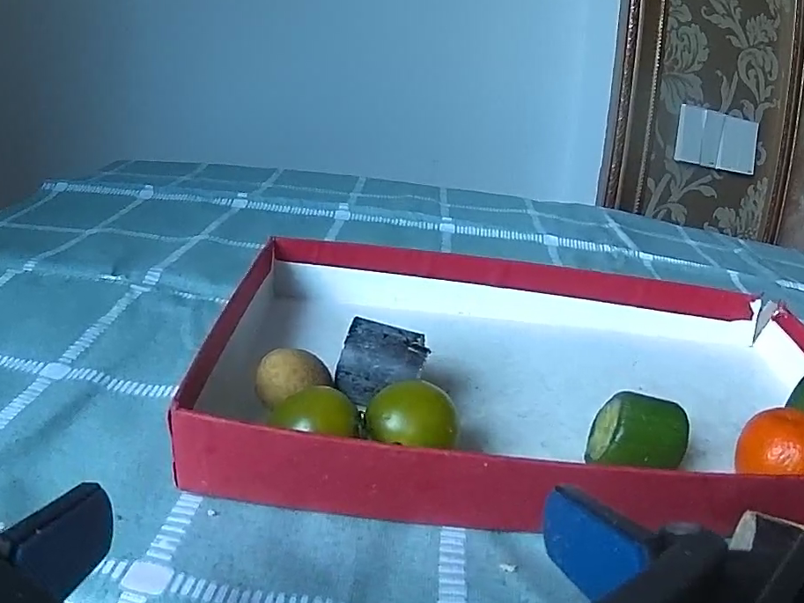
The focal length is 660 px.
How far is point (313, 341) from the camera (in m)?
0.328
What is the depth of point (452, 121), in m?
0.896
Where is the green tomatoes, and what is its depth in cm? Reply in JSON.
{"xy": [410, 413], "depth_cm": 22.1}
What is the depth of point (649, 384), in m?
0.314
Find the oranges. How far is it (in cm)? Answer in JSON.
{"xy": [785, 452], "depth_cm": 21.0}
